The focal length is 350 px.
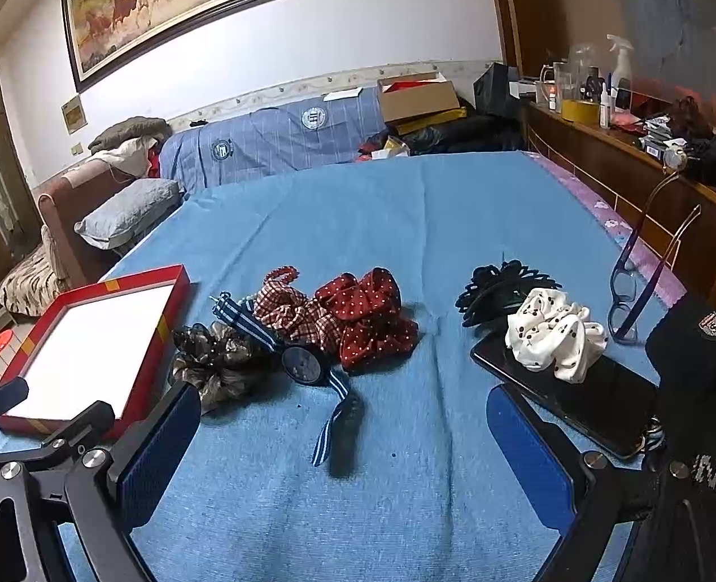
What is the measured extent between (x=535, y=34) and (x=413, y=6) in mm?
762

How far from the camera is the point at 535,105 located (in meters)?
0.932

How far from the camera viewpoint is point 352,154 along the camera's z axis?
1651 mm

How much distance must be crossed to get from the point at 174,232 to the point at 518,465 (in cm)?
72.4

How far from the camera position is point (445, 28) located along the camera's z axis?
57.61 inches

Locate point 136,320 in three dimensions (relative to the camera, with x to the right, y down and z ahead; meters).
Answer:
(-0.293, 0.041, 0.391)

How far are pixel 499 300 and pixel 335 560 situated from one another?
10.12 inches

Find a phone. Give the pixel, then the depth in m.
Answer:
[570,392], 0.219 m

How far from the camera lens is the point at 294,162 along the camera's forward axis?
1709mm

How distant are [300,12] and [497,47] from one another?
1138 millimetres

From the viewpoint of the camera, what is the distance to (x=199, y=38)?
5.204ft

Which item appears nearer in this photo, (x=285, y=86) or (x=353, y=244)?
(x=353, y=244)

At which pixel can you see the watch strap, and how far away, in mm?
[333, 420], 253 mm

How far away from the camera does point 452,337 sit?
30.9cm

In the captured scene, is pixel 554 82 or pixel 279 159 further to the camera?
pixel 279 159

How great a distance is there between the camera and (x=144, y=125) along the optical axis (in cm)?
175.2

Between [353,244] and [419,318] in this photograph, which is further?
[353,244]

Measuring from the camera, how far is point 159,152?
189.8cm

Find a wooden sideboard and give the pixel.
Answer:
(632, 166)

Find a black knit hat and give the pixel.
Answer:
(711, 375)

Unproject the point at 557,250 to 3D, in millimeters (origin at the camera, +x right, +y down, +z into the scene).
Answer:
(258, -51, 393)
